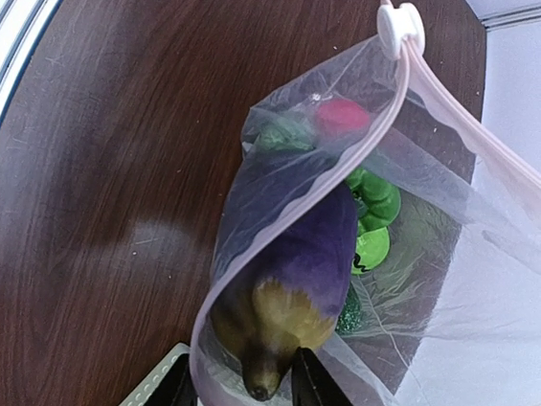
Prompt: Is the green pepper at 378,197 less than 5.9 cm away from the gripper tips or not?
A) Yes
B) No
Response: B

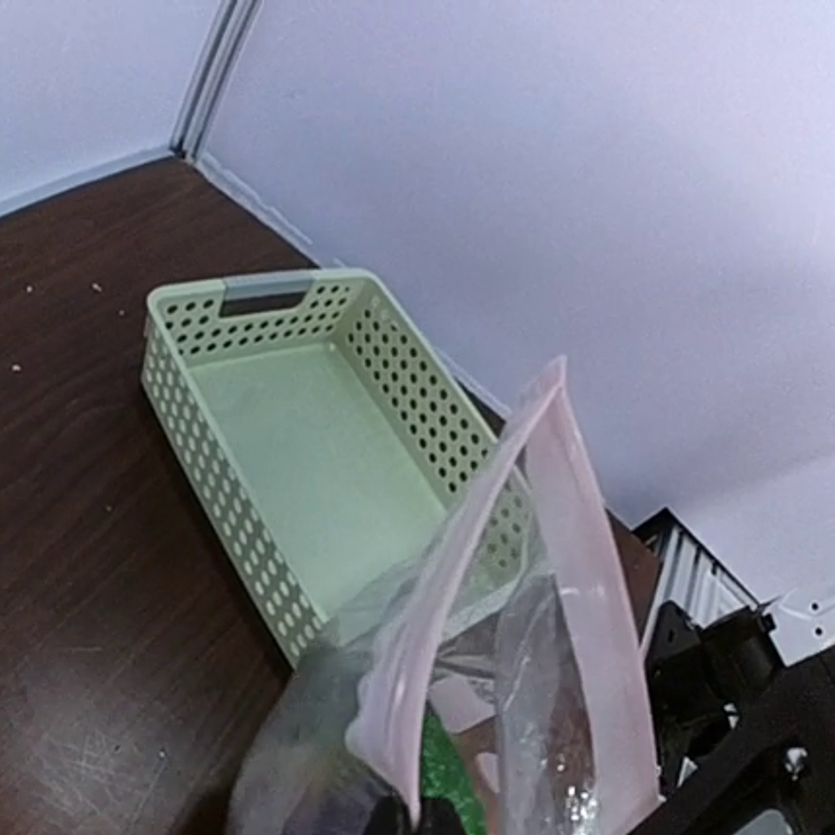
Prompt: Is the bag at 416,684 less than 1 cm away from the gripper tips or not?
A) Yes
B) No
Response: B

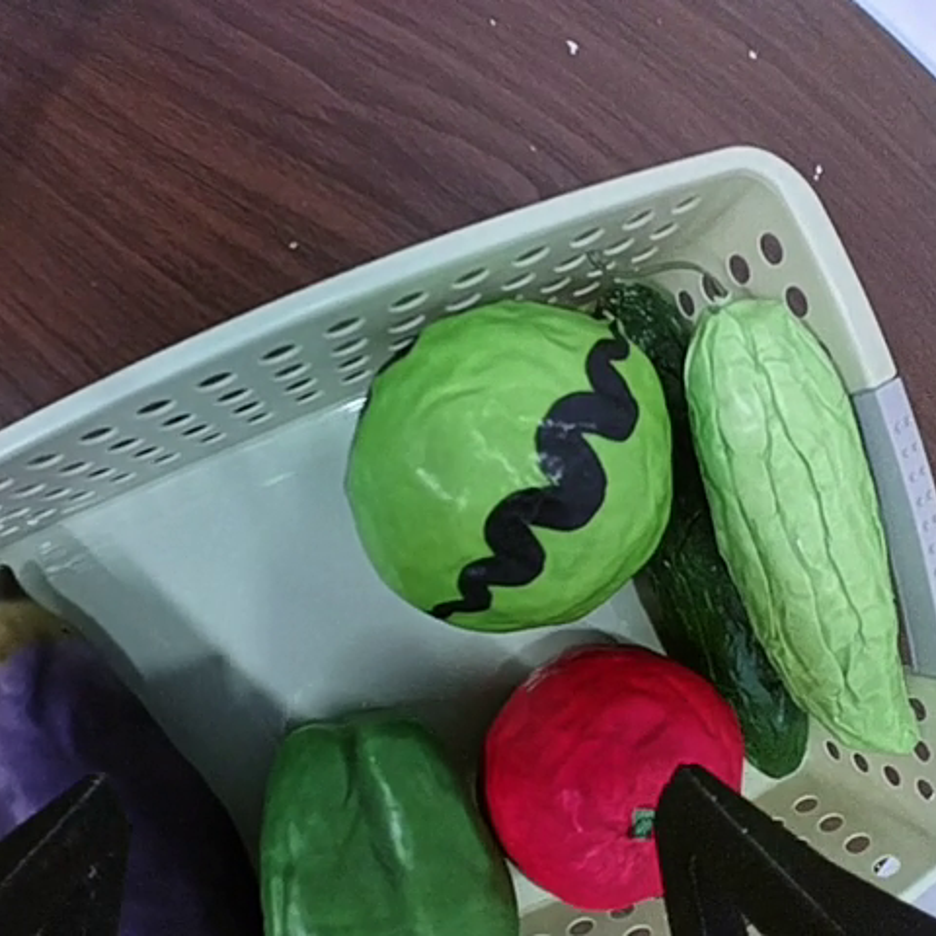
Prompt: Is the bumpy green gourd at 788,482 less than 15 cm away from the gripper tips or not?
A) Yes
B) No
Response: A

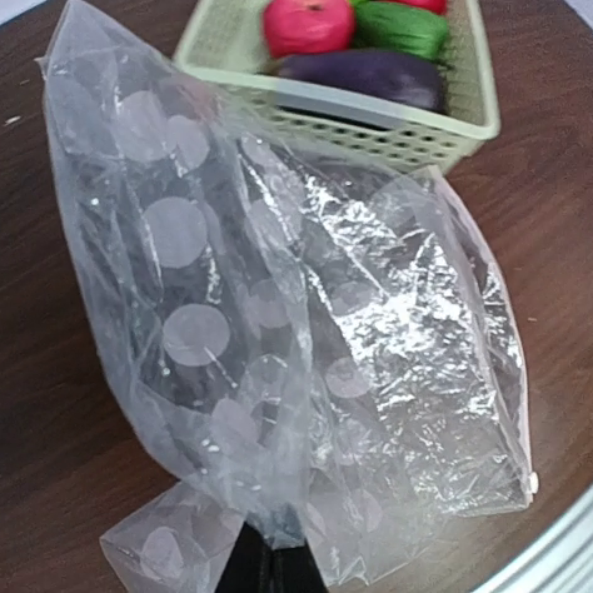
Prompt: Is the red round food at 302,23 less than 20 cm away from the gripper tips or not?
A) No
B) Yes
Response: A

